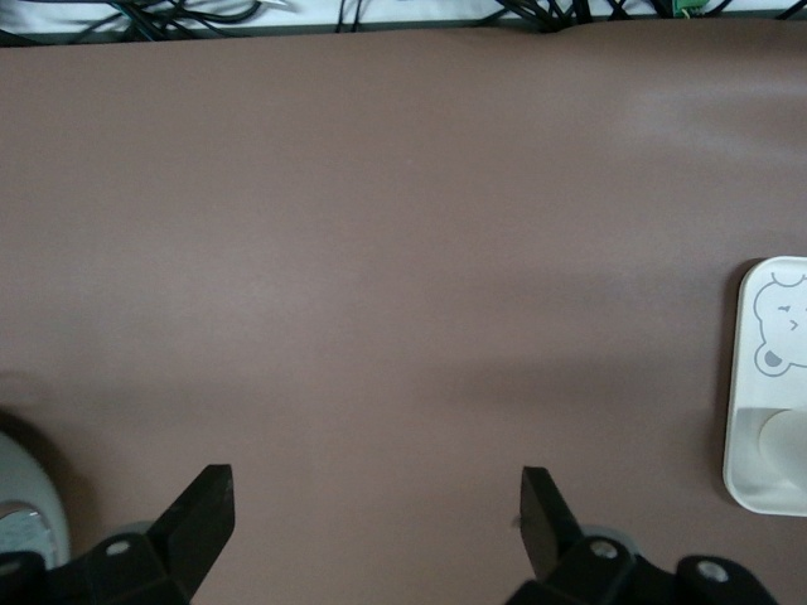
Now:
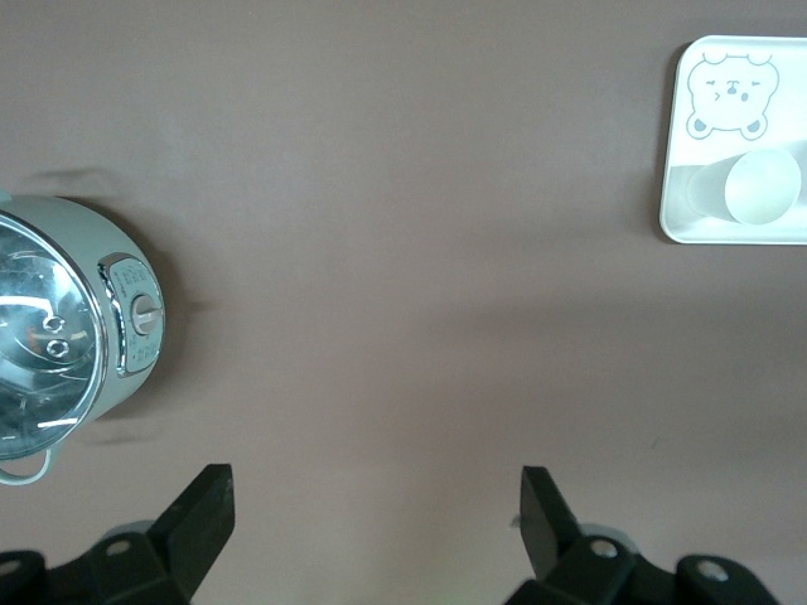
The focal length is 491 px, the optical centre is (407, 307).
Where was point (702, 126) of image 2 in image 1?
[776, 361]
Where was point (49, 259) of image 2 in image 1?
out of view
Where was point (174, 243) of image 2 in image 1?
[96, 468]
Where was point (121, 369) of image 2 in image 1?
out of view
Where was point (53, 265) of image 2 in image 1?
out of view
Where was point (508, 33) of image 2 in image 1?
[525, 240]
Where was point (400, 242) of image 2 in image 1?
[378, 486]
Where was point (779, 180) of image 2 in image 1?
out of view
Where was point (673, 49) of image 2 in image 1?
[734, 266]
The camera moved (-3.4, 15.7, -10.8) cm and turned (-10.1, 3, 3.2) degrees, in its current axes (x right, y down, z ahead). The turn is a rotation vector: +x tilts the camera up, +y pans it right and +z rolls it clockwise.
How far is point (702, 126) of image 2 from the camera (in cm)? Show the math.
Match in image 1: (776, 361)
Lens distortion: small
With the camera's turn undone = (776, 361) rotated by (10.1, -3, -3.2) degrees = (737, 255)
Parallax in y = 255 - 126 = 129 px
Pixels from centre = 255 - 307 = -52 px
Depth = (focal length · move down - pixels from centre · move ahead) / parallax = (491 · 15.7 - (-52) · (-10.8)) / 129 = (7708.7 - 561.6) / 129 = 7147.1 / 129 = 55.4 cm
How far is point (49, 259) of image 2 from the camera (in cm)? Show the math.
Match in image 1: out of view, so can't triangulate
Depth ≈ 47.1 cm
